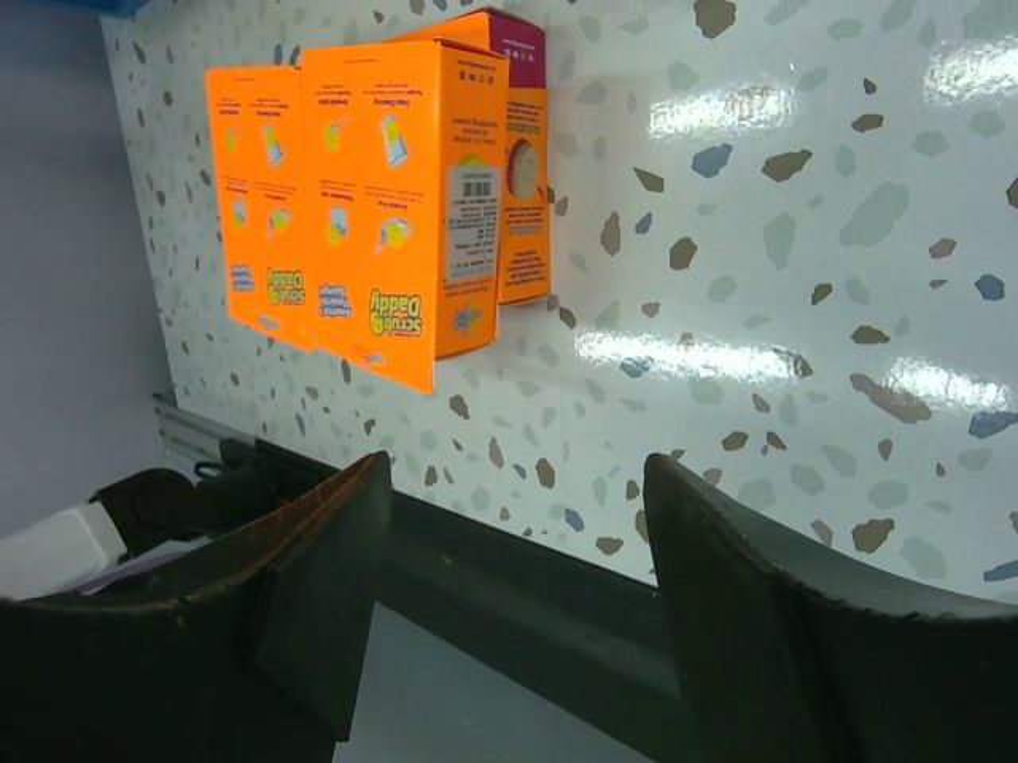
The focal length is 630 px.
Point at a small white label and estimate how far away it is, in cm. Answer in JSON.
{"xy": [474, 186], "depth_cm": 27.5}
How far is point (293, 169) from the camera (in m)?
0.33
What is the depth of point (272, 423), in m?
0.60
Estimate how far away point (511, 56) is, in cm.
29.0
